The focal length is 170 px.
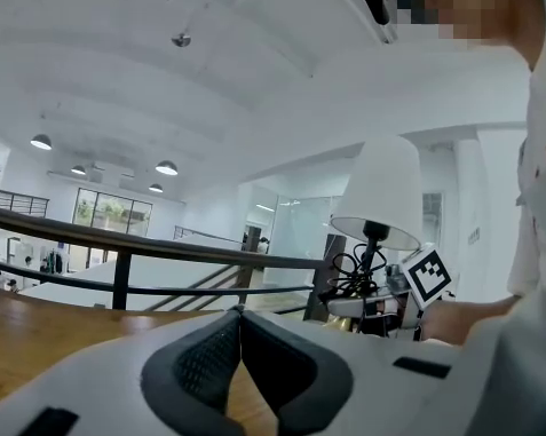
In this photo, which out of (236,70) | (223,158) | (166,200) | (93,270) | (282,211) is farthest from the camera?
(166,200)

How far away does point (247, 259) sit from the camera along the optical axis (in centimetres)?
91.9

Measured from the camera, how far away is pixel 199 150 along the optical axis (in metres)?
4.57

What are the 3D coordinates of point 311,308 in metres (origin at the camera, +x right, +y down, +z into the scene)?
(0.364, 0.786, 1.426)

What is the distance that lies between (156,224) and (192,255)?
6.22 metres

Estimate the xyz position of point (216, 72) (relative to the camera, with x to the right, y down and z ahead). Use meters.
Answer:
(-0.805, -2.430, 2.301)

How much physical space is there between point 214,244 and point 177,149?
372.3 cm

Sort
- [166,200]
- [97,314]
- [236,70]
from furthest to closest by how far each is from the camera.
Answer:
[166,200] → [236,70] → [97,314]

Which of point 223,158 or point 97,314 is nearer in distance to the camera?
point 97,314

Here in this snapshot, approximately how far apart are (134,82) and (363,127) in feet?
12.69

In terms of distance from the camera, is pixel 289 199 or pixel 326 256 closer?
pixel 326 256

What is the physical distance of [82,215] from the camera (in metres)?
3.86

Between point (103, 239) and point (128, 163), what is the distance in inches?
251.30

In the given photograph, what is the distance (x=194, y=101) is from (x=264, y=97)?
142.2 centimetres

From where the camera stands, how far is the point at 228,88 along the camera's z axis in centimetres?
266.0

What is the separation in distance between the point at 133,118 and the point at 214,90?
230.5cm

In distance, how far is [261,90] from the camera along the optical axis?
2.72 m

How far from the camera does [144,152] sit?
444.5cm

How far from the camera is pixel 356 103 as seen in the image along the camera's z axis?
1643mm

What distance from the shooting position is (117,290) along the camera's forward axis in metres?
0.48

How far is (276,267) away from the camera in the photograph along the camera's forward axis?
1.08 metres

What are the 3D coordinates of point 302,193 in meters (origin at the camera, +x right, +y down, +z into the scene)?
(0.735, -0.590, 4.293)
